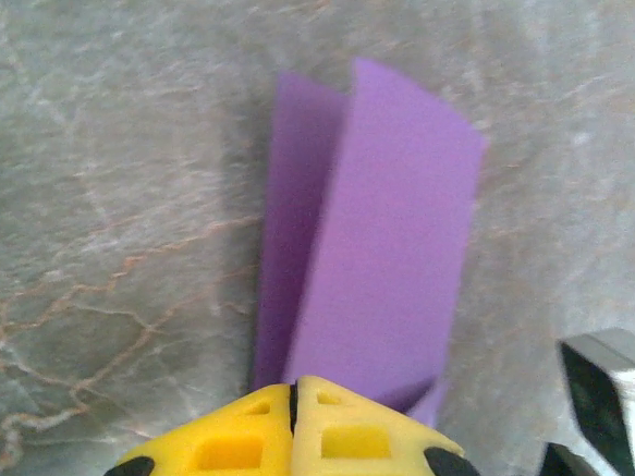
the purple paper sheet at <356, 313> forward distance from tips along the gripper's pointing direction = 4 centimeters
